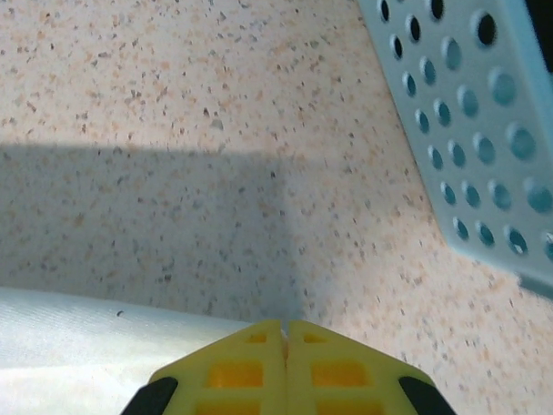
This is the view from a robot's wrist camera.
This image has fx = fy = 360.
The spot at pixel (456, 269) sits 6.4 in from the camera.
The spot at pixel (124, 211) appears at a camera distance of 5.9 in.
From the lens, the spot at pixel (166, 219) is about 6.0 in away.
